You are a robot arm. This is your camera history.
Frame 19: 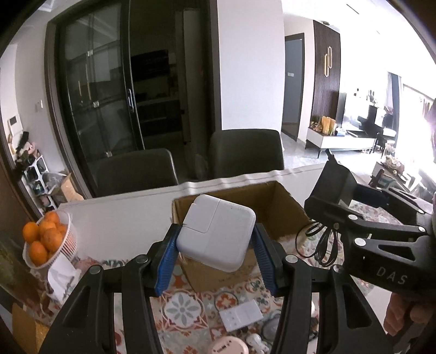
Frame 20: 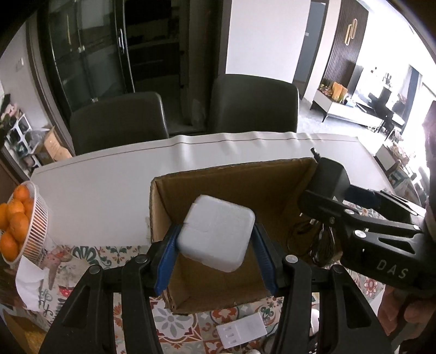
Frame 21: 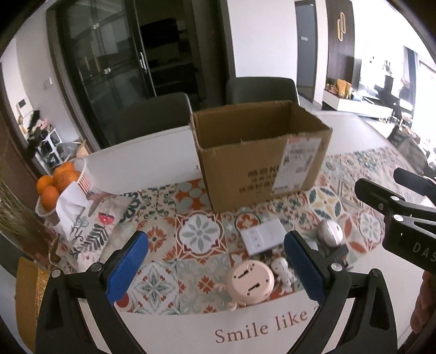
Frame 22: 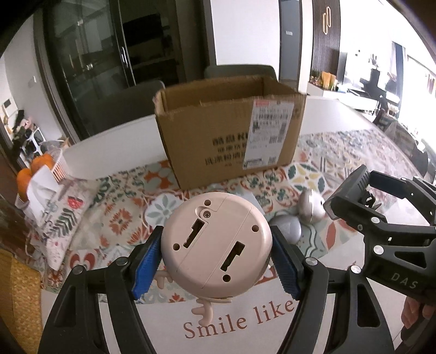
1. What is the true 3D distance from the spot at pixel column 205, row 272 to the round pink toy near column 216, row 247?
Approx. 0.016 meters
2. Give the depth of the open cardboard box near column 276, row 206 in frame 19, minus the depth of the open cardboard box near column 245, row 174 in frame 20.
0.163 meters
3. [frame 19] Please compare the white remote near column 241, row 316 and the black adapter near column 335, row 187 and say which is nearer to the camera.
The black adapter
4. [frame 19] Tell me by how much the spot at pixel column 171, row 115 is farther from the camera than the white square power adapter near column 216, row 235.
Approx. 2.825 meters
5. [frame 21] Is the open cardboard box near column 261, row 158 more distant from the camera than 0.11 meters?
Yes
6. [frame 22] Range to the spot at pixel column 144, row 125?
Approx. 0.508 meters
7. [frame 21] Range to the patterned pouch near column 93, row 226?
Approx. 0.272 meters
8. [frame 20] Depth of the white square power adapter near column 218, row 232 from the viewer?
Approx. 0.099 meters
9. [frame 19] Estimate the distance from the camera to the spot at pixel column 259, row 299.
Approx. 0.285 meters
